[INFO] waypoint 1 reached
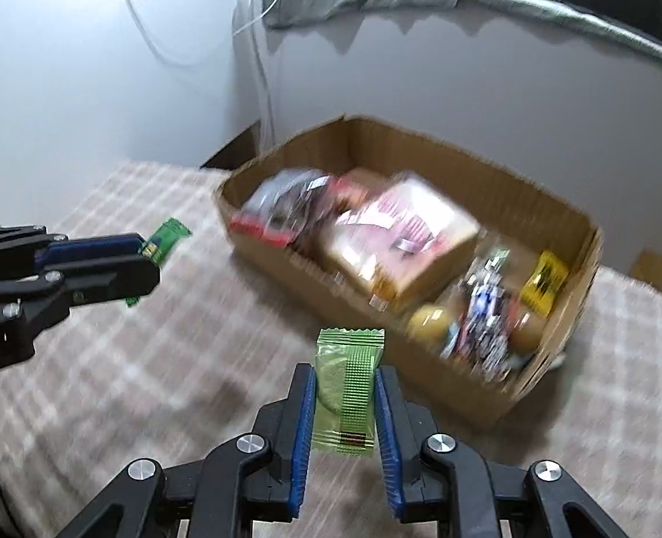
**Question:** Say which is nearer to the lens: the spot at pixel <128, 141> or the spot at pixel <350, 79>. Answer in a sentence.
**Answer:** It looks like the spot at pixel <128, 141> is nearer.

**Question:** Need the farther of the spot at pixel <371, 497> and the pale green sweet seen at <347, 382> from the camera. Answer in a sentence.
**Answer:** That would be the spot at pixel <371, 497>.

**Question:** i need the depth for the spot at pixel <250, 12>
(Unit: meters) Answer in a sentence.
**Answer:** It's roughly 0.599 metres from the lens.

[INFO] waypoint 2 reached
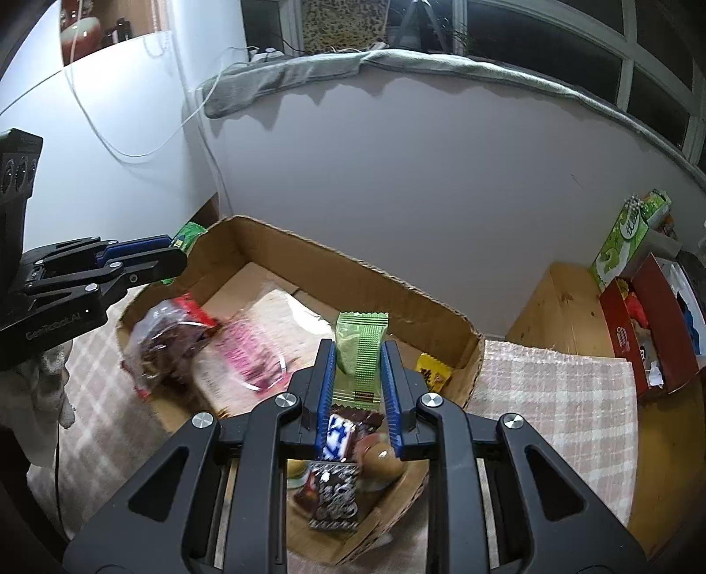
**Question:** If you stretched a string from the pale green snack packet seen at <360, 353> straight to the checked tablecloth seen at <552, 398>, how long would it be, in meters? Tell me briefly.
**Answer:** ~0.182 metres

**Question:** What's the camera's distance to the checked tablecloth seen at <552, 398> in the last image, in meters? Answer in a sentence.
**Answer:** It's 0.167 metres away.

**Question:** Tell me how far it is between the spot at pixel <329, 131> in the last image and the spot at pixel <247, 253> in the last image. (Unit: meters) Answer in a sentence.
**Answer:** It's about 0.369 metres.

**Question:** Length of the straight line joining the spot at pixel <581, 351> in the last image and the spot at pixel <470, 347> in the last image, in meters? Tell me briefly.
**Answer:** About 0.492 metres apart.

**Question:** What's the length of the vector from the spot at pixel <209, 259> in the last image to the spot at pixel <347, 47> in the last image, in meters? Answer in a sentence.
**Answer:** They're about 1.064 metres apart.

